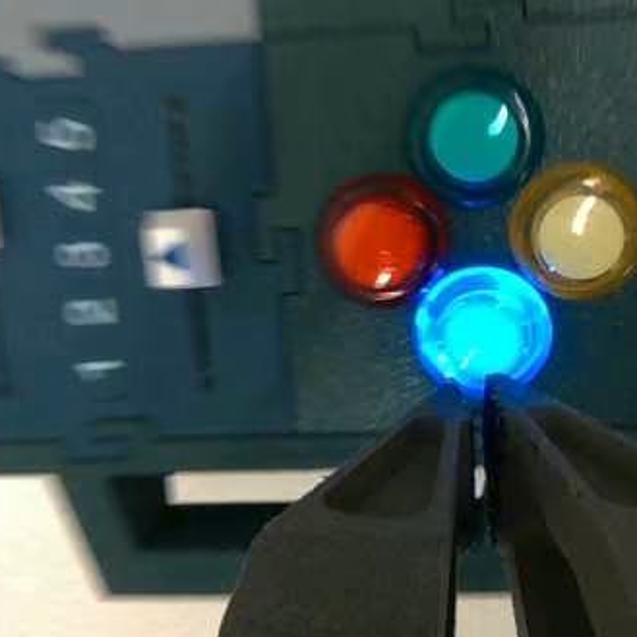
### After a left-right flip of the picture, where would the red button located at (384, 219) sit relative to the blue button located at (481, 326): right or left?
Right.

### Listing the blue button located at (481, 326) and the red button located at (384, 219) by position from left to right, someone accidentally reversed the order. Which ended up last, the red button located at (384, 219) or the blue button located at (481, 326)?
The red button.

